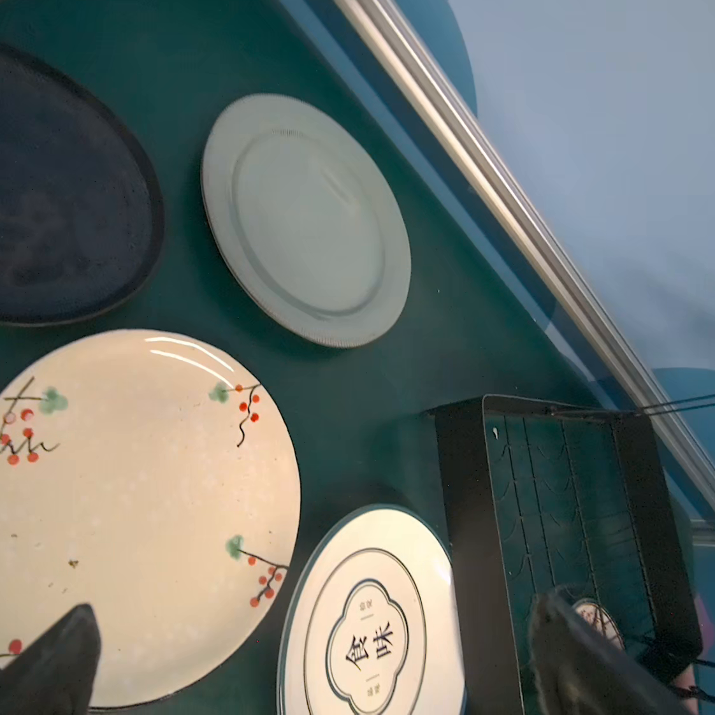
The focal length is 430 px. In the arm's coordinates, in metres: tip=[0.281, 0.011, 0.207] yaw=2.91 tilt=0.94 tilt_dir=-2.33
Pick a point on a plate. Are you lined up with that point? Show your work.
Plate: at (123, 501)
Going straight down, the gripper lands at: (113, 561)
Offset right in the picture: about 0.002 m
Offset up in the picture: about 0.030 m
Picture right, in the arm's axes = (cos(yaw), sin(yaw)) = (cos(2.91), sin(2.91)) = (-0.973, 0.230)
Picture up, in the arm's axes = (-sin(yaw), cos(yaw)) = (-0.230, -0.973)
Move = offset right * picture right + offset up * picture up = 0.002 * (-0.973, 0.230) + 0.030 * (-0.230, -0.973) = (-0.009, -0.029) m
Goal = tip + move = (0.281, 0.011) + (-0.009, -0.029) = (0.272, -0.018) m
Length of the move = sqrt((-0.009)^2 + (-0.029)^2) = 0.030 m
Lined up (within 0.02 m)? 0.030 >= 0.02, so no
